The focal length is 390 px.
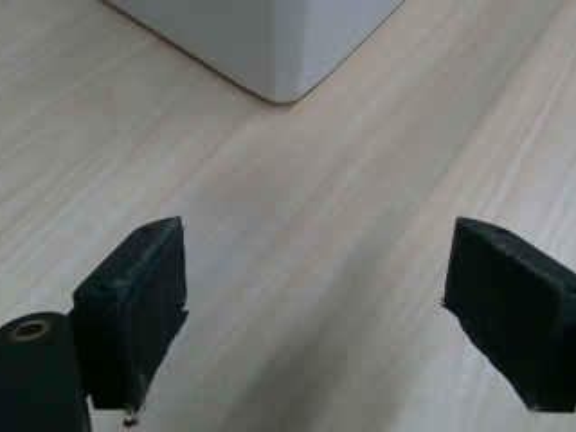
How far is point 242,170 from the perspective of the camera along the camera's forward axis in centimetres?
16.8

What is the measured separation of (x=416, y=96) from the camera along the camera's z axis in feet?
0.620

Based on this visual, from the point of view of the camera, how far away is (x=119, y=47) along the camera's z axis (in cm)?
19.6

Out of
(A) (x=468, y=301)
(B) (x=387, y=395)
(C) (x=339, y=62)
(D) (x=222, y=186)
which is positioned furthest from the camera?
(C) (x=339, y=62)

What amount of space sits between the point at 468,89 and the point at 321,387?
155mm

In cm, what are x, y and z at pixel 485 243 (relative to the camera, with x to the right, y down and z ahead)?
(4.3, 0.6, 8.5)

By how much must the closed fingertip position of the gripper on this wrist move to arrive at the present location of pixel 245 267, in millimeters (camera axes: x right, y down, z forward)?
(-24, 12, 37)

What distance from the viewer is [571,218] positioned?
16.5cm

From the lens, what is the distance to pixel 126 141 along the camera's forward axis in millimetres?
173

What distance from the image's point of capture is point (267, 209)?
16.1 cm

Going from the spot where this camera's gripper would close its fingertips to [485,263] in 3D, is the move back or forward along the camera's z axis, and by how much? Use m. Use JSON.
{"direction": "back", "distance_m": 0.028}

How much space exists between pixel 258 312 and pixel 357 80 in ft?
0.397

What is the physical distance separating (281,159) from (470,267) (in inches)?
3.91

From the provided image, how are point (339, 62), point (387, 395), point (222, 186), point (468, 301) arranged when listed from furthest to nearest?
1. point (339, 62)
2. point (222, 186)
3. point (387, 395)
4. point (468, 301)

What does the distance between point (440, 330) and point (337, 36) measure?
125 millimetres

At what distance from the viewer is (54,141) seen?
0.563ft

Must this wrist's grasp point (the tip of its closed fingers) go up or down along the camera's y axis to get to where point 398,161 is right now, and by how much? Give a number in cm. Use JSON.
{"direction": "up", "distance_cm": 3.2}

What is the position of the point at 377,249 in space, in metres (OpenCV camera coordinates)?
(0.035, 0.013, 0.156)

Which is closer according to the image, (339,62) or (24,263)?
(24,263)

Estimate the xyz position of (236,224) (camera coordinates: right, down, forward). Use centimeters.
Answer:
(-2.1, 0.3, 15.8)

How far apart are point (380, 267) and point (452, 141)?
7.2cm

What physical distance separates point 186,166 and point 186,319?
66 mm

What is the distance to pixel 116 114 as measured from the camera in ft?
0.585

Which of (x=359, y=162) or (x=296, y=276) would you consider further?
(x=359, y=162)

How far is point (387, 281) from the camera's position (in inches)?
5.93

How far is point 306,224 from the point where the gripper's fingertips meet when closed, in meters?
0.046
